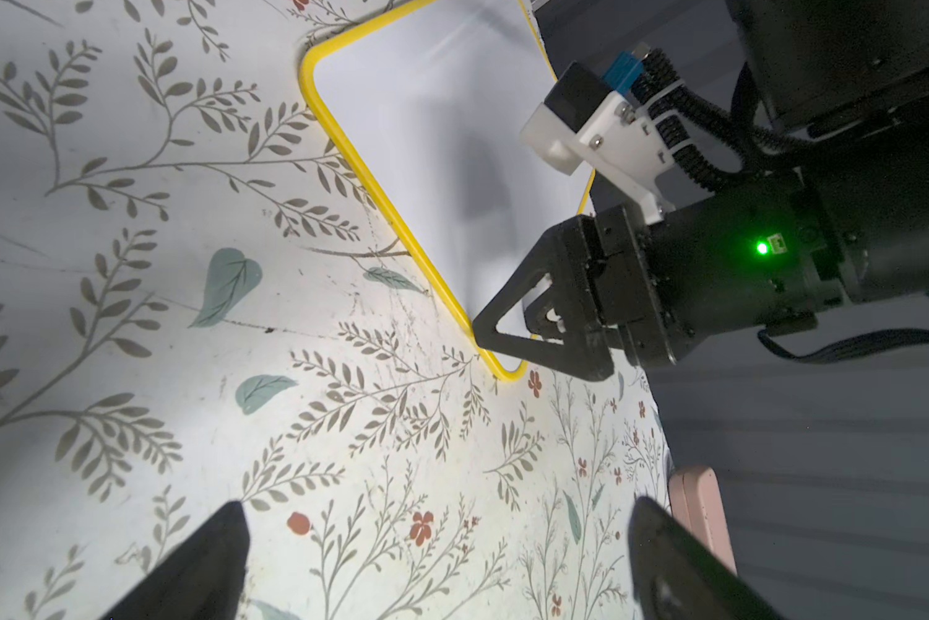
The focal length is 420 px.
(1) how far left-right is the whiteboard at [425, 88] relative to the hand
(in centimeters)
Solution: 0.6 cm to the left
(2) would 50 cm of forward travel leave the gripper short of the whiteboard
Write 1 for yes and 0 for no.
Solution: 0
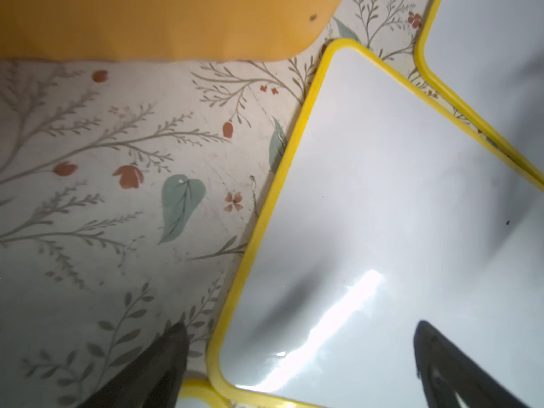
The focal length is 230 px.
(3) how far left-right is the whiteboard at [515, 61] relative to the hand
(in centimeters)
Solution: 21.2 cm to the right
(4) would 9.9 cm of forward travel leave the gripper short of the whiteboard at [515, 61]
Write 1 for yes and 0 for no.
Solution: 1
